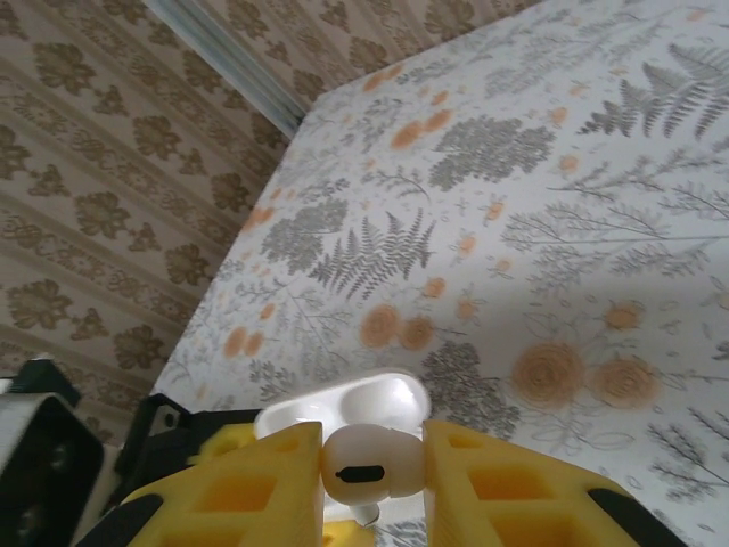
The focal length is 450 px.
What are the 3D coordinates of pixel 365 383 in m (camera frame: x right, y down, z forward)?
(-0.001, 0.036, 0.144)

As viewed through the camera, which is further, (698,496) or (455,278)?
(455,278)

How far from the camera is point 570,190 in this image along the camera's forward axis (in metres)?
0.317

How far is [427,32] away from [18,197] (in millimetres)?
556

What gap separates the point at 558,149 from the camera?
0.345m

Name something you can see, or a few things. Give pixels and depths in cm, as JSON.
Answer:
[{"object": "white earbud", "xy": [370, 462], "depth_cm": 8.0}, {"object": "open white case", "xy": [353, 401], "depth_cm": 14.6}]

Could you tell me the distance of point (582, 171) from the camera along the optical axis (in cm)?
31.9

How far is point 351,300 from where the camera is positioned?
0.414 metres

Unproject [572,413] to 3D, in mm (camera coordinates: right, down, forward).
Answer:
(111, 76, 241)

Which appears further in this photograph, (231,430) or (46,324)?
(46,324)

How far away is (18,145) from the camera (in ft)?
1.808

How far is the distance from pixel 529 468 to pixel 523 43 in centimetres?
47.9

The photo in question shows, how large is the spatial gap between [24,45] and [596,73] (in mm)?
658

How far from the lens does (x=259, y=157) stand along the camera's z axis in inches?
30.85

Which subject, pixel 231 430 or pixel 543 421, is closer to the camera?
pixel 231 430

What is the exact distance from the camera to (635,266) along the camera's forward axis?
0.854 ft

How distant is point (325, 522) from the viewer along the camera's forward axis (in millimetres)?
142

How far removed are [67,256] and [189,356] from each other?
0.216 m
